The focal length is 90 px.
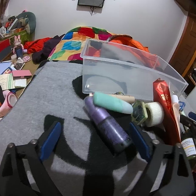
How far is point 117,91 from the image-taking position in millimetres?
168

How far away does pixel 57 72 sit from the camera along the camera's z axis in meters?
0.201

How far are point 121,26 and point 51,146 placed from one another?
187.0 centimetres

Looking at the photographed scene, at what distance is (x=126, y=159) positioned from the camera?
95mm

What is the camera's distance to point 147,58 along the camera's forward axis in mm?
267

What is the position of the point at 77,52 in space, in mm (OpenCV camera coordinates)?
(-119, -264, 482)

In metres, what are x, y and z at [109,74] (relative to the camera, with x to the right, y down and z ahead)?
(0.019, -0.036, 0.141)

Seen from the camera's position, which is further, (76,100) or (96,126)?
(76,100)

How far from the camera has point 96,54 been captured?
0.261m

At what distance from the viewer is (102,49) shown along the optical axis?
249 mm

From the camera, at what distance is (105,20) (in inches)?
46.83

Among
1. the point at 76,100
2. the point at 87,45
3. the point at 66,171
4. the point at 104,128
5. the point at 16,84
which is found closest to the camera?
the point at 66,171

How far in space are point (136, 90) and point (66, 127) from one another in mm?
139

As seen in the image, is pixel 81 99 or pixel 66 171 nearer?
pixel 66 171

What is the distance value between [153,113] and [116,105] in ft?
0.192

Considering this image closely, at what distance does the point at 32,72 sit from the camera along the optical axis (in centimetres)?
55.8

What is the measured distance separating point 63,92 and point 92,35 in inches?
28.60
